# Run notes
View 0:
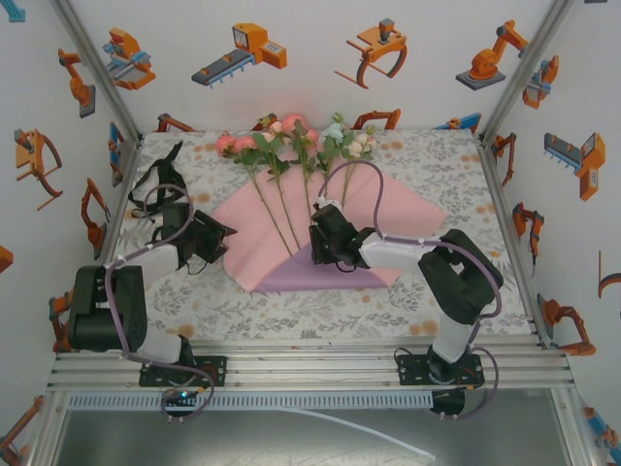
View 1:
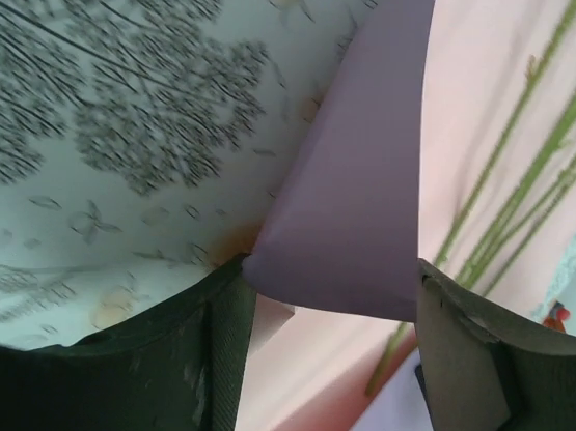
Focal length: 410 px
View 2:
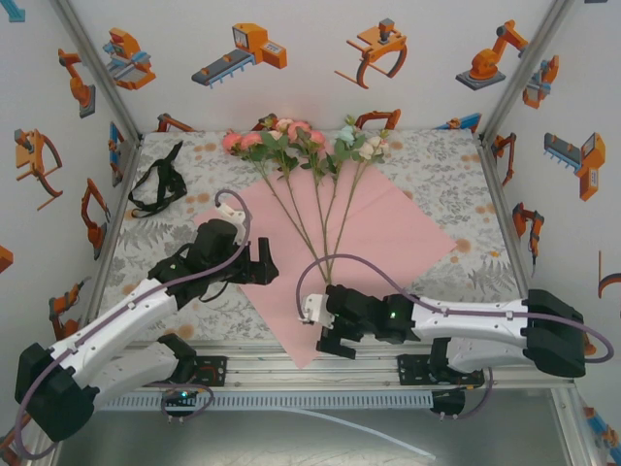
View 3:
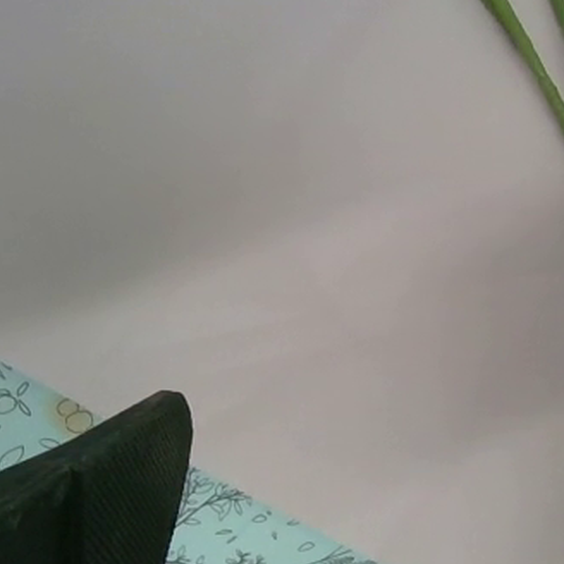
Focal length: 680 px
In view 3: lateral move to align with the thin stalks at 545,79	7 cm right
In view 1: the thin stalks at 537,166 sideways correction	17 cm right
